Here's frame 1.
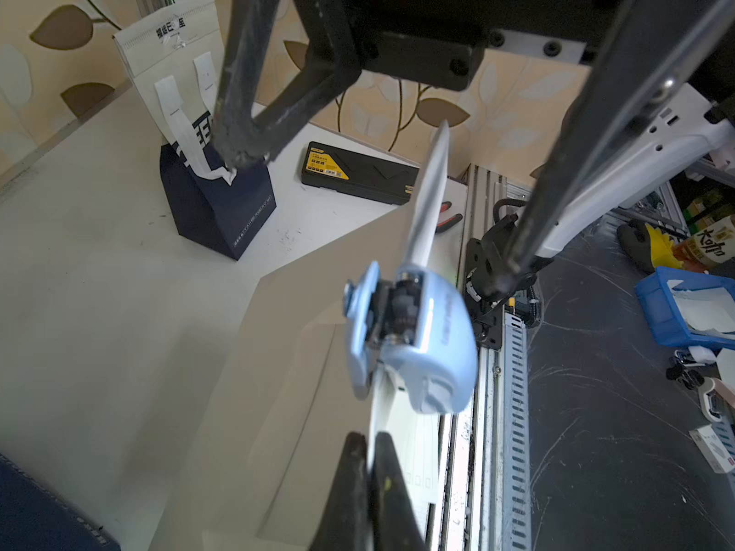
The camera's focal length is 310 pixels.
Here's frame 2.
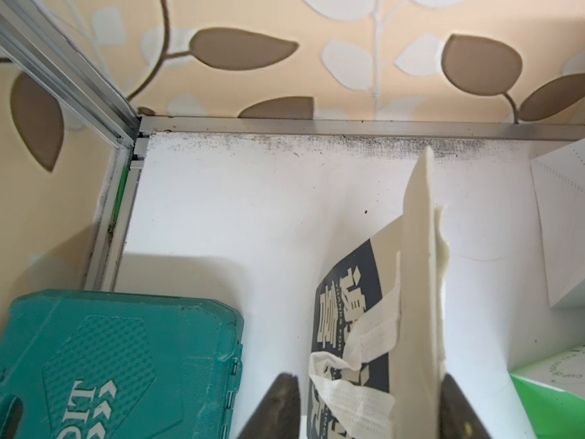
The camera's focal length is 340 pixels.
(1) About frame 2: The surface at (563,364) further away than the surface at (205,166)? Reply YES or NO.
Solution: NO
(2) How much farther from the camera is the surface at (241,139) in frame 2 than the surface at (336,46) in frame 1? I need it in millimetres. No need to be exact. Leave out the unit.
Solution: 307
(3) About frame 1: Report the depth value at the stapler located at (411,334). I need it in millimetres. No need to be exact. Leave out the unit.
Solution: 84
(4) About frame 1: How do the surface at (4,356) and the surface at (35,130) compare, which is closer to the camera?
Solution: surface at (4,356)
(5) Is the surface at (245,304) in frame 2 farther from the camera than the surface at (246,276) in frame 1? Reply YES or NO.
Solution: NO
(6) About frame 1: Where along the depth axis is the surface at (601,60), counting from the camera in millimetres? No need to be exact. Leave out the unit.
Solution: 61
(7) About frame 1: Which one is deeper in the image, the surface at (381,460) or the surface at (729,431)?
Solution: surface at (729,431)
